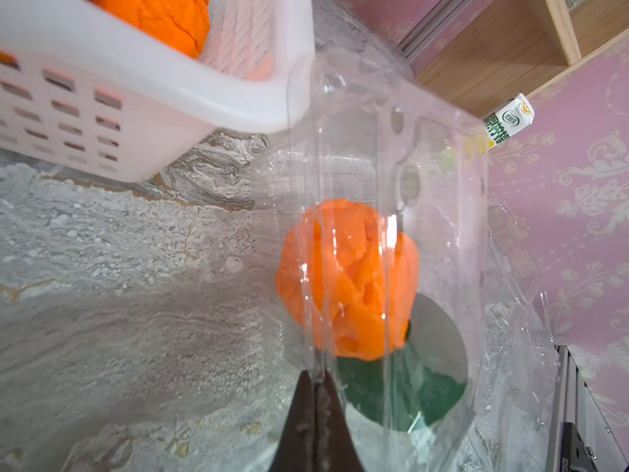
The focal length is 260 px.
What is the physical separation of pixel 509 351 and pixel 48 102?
0.496 metres

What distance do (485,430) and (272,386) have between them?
9.67 inches

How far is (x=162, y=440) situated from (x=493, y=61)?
643mm

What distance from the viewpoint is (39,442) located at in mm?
95

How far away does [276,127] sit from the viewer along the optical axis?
7.8 centimetres

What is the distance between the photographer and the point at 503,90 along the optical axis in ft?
1.476

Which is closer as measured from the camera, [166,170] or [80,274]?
[80,274]

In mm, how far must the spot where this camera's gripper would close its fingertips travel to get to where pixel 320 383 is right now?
12

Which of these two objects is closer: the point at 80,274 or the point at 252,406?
the point at 80,274

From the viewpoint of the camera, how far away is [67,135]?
9.5 cm

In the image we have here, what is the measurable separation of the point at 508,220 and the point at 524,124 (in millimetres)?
258

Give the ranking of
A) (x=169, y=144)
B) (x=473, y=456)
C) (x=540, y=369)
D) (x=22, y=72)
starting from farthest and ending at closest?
(x=540, y=369) > (x=473, y=456) > (x=169, y=144) > (x=22, y=72)

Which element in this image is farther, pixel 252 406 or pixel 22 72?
pixel 252 406

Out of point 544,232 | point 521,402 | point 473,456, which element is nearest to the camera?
point 473,456

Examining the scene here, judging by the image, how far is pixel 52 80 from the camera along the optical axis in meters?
0.069

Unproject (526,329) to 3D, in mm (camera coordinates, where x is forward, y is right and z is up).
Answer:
(446, 357, -147)

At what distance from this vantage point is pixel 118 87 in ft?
0.230

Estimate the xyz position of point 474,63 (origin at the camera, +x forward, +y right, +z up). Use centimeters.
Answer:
(49.6, 30.3, 30.6)

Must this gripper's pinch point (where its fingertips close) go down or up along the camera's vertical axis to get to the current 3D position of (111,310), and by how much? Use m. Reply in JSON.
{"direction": "up", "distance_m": 0.018}

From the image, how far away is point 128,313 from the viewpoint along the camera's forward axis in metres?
0.123

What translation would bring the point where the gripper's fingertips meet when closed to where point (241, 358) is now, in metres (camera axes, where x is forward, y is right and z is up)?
(0.051, -0.040, -0.014)

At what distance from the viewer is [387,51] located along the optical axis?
545mm

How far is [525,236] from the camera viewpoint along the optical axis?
0.578 meters

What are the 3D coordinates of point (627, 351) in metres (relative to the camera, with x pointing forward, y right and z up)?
(0.501, 0.593, -0.204)

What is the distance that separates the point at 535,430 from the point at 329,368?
39.7cm

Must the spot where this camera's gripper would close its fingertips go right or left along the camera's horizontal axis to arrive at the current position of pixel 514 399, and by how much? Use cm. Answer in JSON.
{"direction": "right", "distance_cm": 24.5}

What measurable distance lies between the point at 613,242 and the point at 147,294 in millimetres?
731
